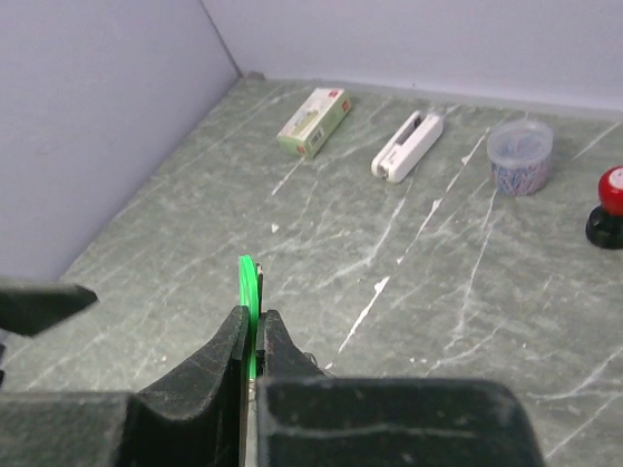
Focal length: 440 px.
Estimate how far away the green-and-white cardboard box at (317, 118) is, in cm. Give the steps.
Physical span ≈ 11.9 cm
Edges: (290, 152), (342, 89)
Apparent span = √((342 - 290)² + (152 - 89)²) = 82 px
Distance from the camera = focal length · physical span / apparent span = 440 · 11.9 / 82 = 63.9 cm
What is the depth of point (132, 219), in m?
0.749
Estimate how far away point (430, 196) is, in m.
0.517
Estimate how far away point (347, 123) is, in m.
0.653
